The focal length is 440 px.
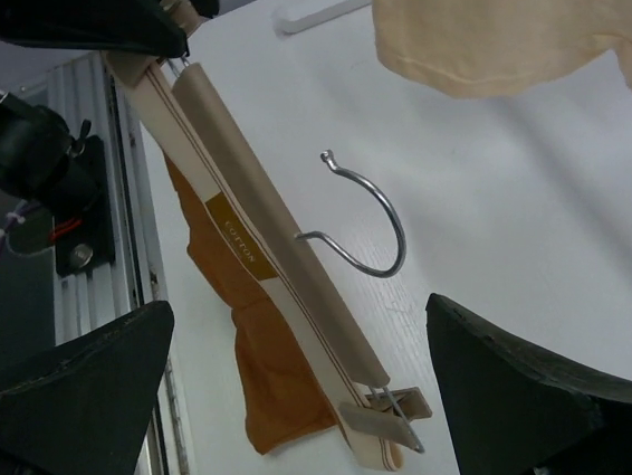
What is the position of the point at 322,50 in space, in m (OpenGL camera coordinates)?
(0.008, 0.244, -0.583)

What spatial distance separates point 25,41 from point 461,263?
35.7 centimetres

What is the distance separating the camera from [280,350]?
377 mm

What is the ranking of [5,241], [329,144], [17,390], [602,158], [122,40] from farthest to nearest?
[5,241]
[329,144]
[602,158]
[122,40]
[17,390]

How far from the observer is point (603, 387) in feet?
0.236

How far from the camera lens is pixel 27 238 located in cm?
54.2

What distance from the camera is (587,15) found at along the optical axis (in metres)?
0.286

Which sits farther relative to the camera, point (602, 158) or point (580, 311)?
point (602, 158)

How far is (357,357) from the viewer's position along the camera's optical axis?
23.7cm

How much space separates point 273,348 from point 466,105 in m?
0.334

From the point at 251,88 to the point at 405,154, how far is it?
0.760 ft

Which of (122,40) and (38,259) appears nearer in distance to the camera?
(122,40)

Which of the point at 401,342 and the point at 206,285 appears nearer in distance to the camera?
the point at 401,342

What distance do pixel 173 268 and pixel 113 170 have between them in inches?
6.95

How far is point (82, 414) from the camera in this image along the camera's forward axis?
89mm

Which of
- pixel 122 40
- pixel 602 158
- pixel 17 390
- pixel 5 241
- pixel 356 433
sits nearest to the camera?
pixel 17 390

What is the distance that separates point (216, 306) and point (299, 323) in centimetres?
21.3

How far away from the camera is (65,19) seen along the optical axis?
18.6 centimetres

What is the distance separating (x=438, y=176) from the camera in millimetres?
457

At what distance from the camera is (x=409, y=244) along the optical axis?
429 millimetres

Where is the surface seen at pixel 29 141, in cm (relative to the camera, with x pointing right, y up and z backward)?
(-28.0, 9.4, -42.9)

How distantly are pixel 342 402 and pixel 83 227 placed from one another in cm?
40.7

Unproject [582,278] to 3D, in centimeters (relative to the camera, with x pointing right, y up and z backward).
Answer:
(23.0, -3.6, -37.8)
